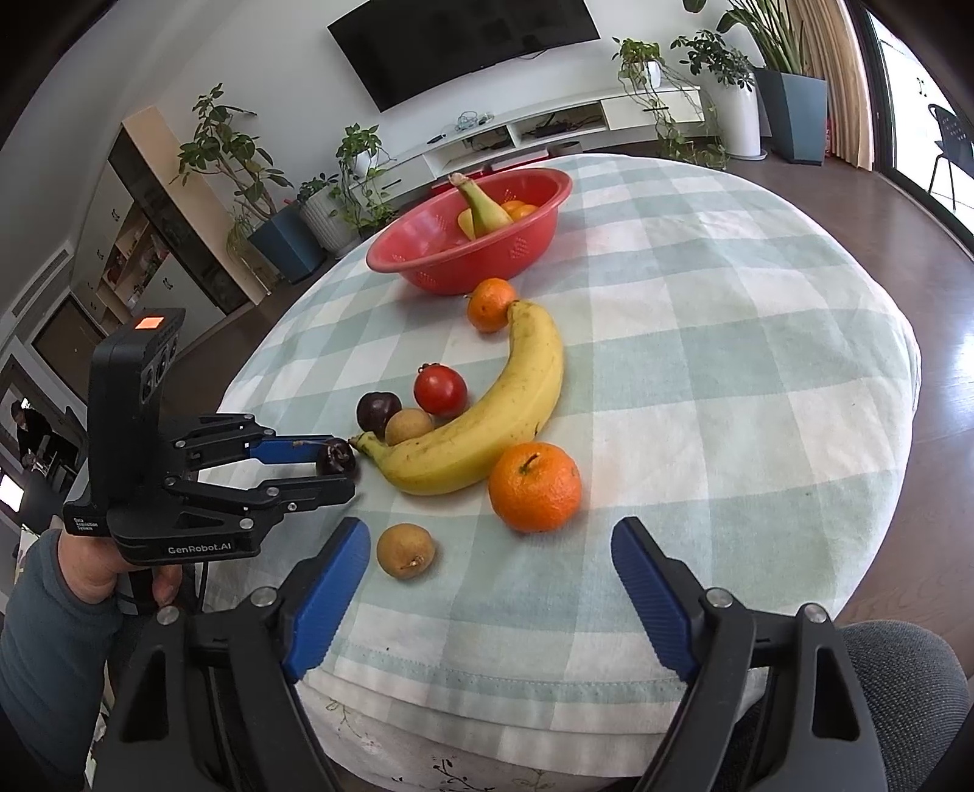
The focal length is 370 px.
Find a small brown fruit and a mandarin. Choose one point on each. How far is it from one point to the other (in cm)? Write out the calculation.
Small brown fruit: at (406, 549), depth ≈ 15.4 cm
Mandarin: at (534, 488), depth ≈ 14.1 cm
Difference in the image plane ≈ 6.1 cm
Depth difference = 15.4 - 14.1 = 1.3 cm
Total distance = sqrt(difference in the image plane^2 + depth difference^2) = sqrt(6.1^2 + 1.3^2) = 6.2 cm
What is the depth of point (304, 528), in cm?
21.4
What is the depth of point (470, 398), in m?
0.23
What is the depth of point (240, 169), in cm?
175.6
